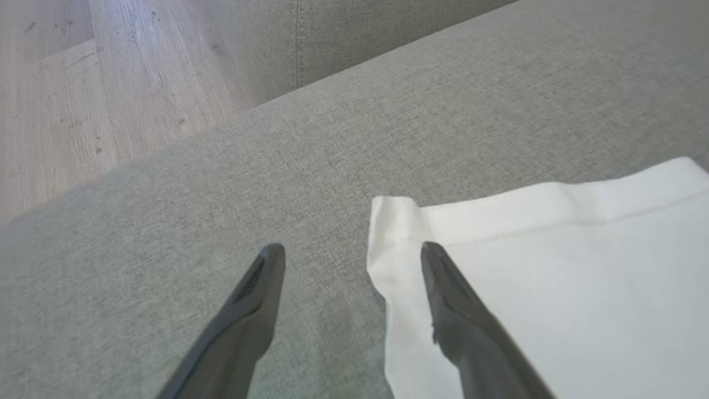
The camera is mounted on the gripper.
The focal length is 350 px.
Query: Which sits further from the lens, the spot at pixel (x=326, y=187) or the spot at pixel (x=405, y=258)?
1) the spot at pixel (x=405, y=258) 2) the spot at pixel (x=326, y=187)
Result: 2) the spot at pixel (x=326, y=187)
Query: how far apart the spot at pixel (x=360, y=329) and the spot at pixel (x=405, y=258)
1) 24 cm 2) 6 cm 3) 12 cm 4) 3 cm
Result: 4) 3 cm
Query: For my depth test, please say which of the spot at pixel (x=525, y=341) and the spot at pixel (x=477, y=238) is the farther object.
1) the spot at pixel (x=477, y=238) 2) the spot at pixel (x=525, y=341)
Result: 1) the spot at pixel (x=477, y=238)
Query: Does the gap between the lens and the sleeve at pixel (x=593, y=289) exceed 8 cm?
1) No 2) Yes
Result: 2) Yes
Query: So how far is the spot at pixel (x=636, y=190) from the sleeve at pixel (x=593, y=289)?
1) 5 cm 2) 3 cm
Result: 1) 5 cm
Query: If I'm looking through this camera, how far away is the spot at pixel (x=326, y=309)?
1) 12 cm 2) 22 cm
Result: 1) 12 cm
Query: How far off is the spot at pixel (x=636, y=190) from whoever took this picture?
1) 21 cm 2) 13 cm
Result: 2) 13 cm
